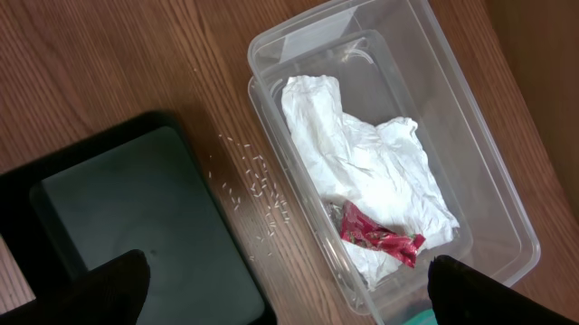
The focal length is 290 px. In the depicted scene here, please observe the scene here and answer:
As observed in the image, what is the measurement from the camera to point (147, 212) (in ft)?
1.078

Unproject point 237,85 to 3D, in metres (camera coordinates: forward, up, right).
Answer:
(0.353, 0.094, -0.063)

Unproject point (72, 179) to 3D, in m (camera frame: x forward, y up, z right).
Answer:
(0.317, -0.017, -0.237)

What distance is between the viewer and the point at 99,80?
0.328 meters

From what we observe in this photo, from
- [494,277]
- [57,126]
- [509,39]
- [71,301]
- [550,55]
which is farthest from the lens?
[509,39]

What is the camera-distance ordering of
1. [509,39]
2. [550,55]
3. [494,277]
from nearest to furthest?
[494,277] < [550,55] < [509,39]

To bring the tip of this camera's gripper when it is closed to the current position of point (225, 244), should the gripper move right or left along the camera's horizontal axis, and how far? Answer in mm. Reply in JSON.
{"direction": "left", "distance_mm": 74}

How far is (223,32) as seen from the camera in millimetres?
352

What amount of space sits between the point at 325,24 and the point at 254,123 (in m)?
0.134

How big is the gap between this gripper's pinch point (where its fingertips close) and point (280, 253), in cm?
26.9

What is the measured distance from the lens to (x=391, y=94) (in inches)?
15.04

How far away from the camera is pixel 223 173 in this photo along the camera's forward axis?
0.346 m

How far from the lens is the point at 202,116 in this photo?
1.130 ft

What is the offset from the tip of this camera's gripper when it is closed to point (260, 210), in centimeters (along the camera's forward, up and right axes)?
(25.6, -2.3, -3.5)

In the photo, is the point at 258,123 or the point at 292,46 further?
the point at 258,123

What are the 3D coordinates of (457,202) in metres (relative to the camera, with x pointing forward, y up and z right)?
(0.381, -0.051, 0.217)

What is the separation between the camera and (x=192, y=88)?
0.344 meters

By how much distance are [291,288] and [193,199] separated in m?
0.159

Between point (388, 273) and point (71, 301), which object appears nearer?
point (71, 301)

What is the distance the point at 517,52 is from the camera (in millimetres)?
410

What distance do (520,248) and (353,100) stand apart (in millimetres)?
241

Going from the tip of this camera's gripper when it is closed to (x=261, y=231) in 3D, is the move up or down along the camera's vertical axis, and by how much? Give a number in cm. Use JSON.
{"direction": "down", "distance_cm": 4.8}

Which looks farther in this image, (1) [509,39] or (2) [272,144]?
(1) [509,39]

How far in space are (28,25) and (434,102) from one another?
0.464 m

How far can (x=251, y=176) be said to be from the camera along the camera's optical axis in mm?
351

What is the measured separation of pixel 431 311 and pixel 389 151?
0.212m

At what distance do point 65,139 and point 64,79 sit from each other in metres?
0.066
